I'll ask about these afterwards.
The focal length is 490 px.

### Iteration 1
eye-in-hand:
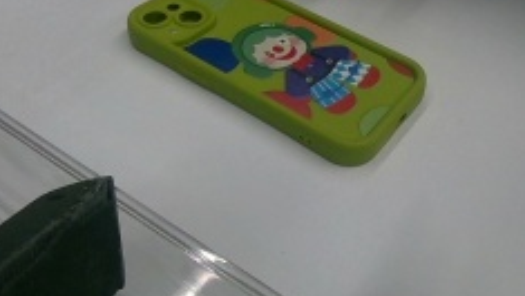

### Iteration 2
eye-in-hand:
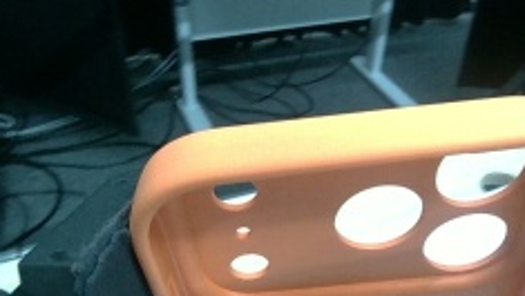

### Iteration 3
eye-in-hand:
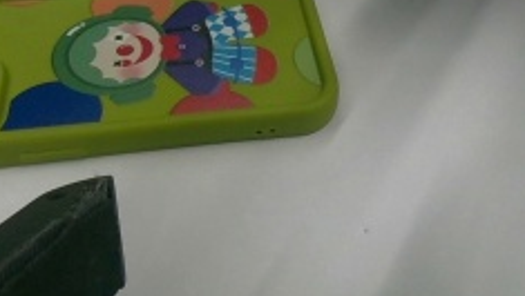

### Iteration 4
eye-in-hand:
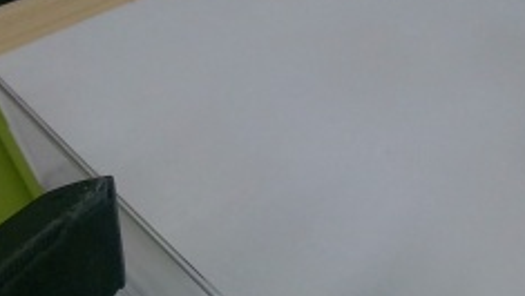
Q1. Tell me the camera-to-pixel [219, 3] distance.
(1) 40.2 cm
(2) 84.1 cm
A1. 1

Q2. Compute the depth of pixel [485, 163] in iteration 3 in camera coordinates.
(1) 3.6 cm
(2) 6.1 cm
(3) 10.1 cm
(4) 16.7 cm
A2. 4

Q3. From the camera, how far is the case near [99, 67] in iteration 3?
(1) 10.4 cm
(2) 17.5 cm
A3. 2

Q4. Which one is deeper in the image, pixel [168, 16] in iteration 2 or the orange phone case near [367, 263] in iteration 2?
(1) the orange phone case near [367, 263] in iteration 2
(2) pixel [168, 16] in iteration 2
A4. 2

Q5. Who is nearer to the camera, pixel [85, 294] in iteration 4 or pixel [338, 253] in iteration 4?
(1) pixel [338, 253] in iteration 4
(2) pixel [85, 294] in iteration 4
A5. 2

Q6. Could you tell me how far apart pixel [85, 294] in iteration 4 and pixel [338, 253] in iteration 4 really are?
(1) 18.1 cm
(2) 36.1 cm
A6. 1

